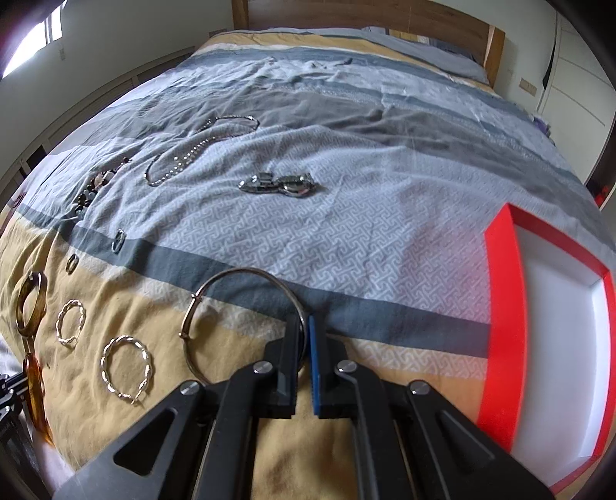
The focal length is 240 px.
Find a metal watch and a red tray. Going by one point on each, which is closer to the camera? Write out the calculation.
Metal watch: pixel (280, 184), depth ≈ 18.2 cm
Red tray: pixel (504, 307), depth ≈ 10.0 cm
Compare the depths: 10.0 < 18.2
Closer to the camera: red tray
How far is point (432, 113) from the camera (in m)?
0.298
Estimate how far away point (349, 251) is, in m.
0.146
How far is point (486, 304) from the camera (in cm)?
12.3
